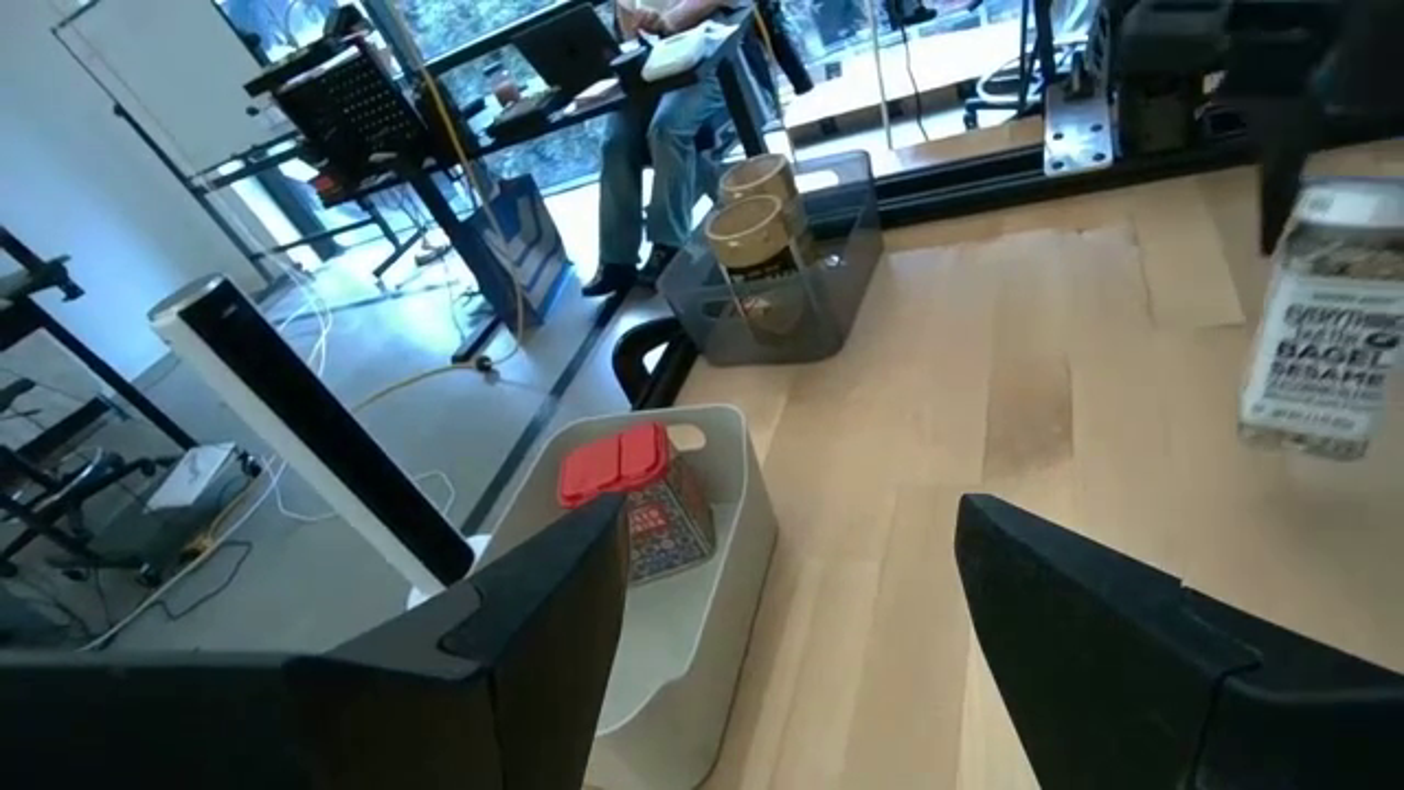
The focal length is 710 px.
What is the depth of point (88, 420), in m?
3.062
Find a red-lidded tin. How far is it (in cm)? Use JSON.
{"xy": [630, 461], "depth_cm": 39.3}
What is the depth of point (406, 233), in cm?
399.9
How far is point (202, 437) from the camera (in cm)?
304.8
